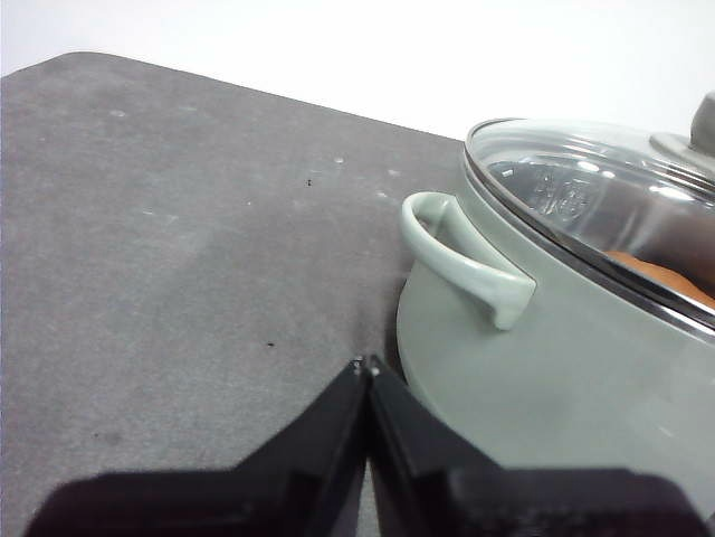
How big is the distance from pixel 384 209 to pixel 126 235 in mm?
235

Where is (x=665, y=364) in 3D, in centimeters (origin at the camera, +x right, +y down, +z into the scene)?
(10.0, 3.2, 17.1)

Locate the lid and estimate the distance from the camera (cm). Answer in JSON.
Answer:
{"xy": [592, 201], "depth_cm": 32.6}

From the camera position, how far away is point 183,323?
0.305 meters

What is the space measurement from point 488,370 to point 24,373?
0.223 metres

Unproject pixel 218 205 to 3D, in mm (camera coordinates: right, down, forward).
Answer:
(-125, -54, 430)

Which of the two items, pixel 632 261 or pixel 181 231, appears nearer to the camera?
pixel 632 261

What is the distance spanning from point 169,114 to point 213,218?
0.230 metres

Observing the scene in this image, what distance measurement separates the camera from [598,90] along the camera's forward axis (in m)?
0.744

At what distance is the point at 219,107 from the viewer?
0.628 metres

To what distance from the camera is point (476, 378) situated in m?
0.222

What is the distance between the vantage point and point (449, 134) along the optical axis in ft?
2.543

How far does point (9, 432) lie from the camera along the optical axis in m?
0.223

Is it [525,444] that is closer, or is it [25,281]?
[525,444]

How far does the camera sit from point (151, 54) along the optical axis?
70.8 centimetres

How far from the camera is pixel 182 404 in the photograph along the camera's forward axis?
0.258m

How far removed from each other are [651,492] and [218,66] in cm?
77.0

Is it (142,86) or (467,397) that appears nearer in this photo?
(467,397)

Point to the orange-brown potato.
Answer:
[665, 279]

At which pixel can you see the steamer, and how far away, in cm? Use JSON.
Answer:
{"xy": [559, 370], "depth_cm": 19.3}
